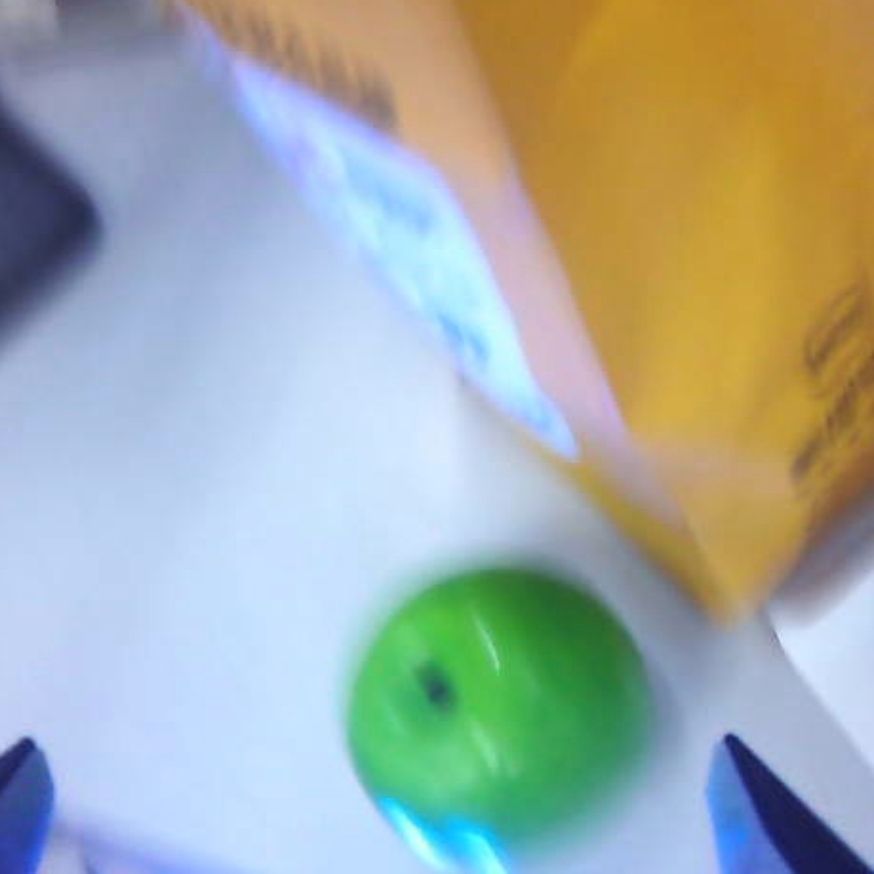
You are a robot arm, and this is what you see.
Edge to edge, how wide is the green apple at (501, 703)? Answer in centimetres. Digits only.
7.9

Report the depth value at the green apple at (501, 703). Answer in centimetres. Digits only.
20.9

